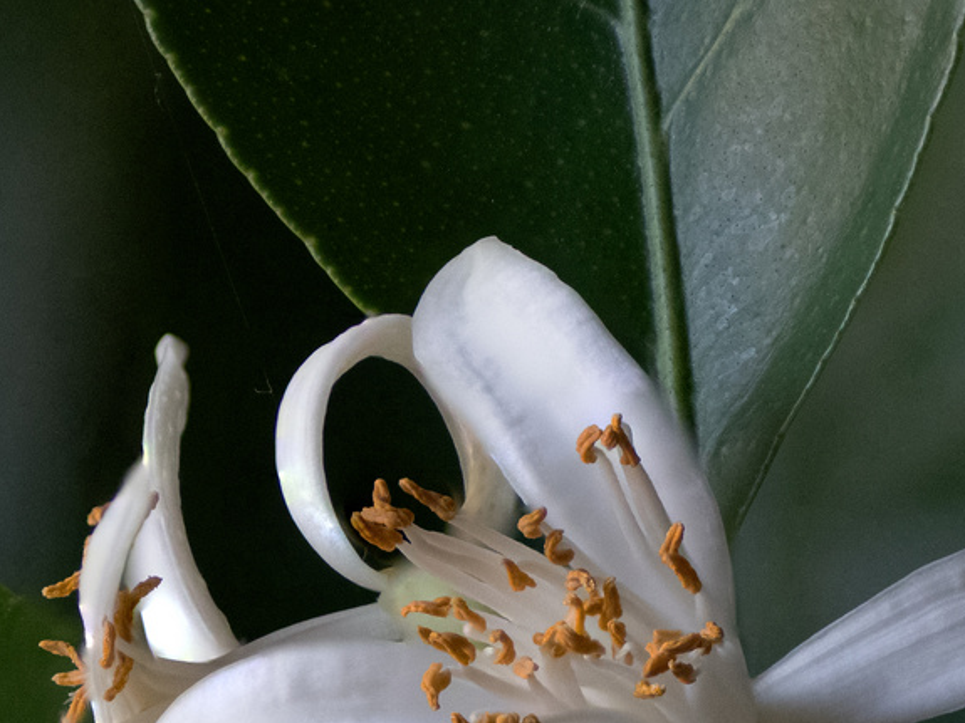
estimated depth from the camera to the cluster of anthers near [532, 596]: 10 cm
